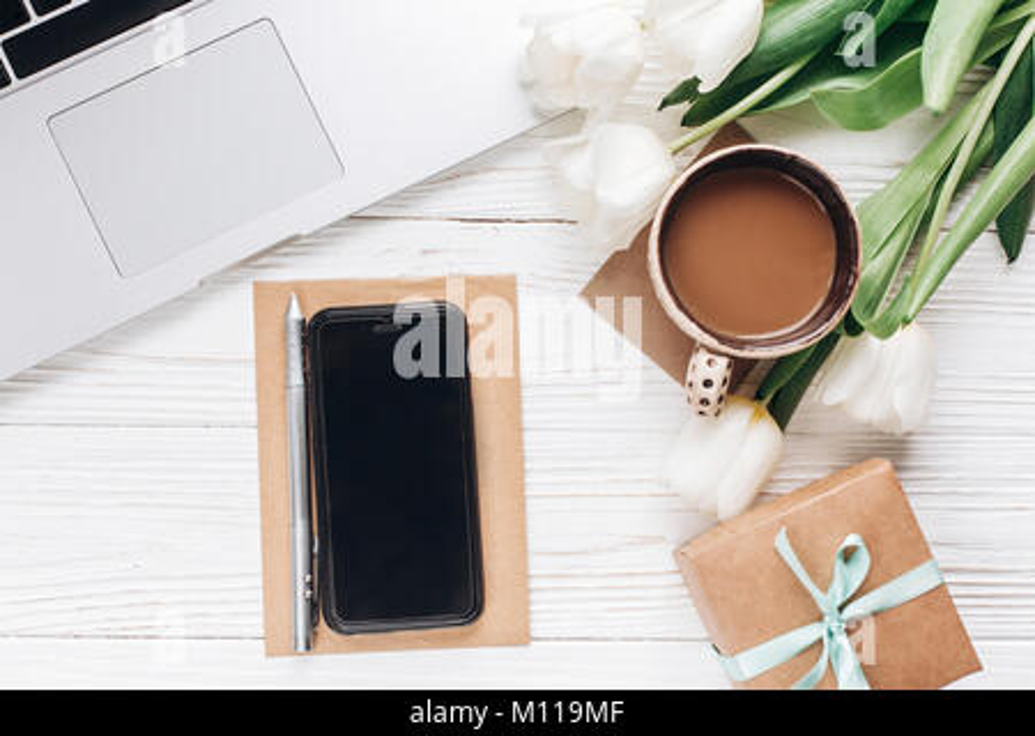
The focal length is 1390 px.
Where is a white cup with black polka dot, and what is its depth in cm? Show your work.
Pixel: (764, 348)
Opposite edges: (702, 415), (801, 157)
Span in the image = sqrt((801 - 702)**2 + (415 - 157)**2) = 276 px
Real span ~ 11.4 cm
Distance = focal length * real span / span in the image = 1390 * 11.4 / 276 = 57.4 cm
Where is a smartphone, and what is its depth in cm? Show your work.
Pixel: (394, 468)
Opposite edges: (385, 307), (403, 629)
Span in the image = sqrt((403 - 385)**2 + (629 - 307)**2) = 323 px
Real span ~ 14.7 cm
Distance = focal length * real span / span in the image = 1390 * 14.7 / 323 = 63.3 cm
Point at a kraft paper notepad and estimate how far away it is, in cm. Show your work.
Pixel: (491, 465)
Opposite edges: (343, 281), (454, 645)
Span in the image = sqrt((454 - 343)**2 + (645 - 281)**2) = 381 px
Real span ~ 17.5 cm
Distance = focal length * real span / span in the image = 1390 * 17.5 / 381 = 63.8 cm
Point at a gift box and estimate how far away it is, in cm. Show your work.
Pixel: (829, 592)
Opposite edges: (677, 560), (957, 617)
Span in the image = sqrt((957 - 677)**2 + (617 - 560)**2) = 286 px
Real span ~ 12.5 cm
Distance = focal length * real span / span in the image = 1390 * 12.5 / 286 = 60.8 cm
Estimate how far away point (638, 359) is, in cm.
64.7
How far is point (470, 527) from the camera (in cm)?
63.7
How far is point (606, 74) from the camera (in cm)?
57.5
